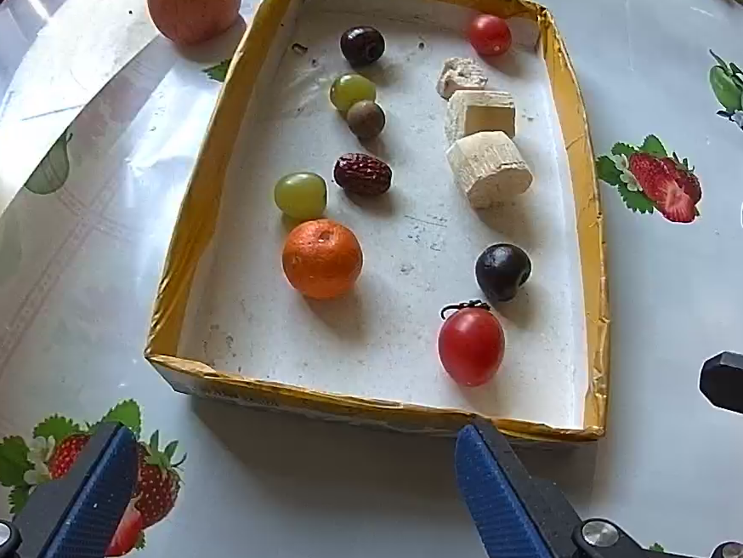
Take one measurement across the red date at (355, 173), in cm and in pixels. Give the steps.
Physical size: about 3.0 cm
Endpoints: (334, 171), (392, 179)
Size in pixels = sqrt((392 - 334)^2 + (179 - 171)^2) = 59 px
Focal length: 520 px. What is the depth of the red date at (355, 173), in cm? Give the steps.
Distance from the camera = focal length * physical size / size in pixels = 520 * 3.0 / 59 = 26.4 cm
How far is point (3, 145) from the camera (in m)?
0.36
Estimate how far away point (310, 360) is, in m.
0.23
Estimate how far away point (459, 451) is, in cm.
11.5
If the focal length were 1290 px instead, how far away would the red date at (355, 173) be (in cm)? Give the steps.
Distance from the camera = focal length * physical size / size in pixels = 1290 * 3.0 / 59 = 65.6 cm
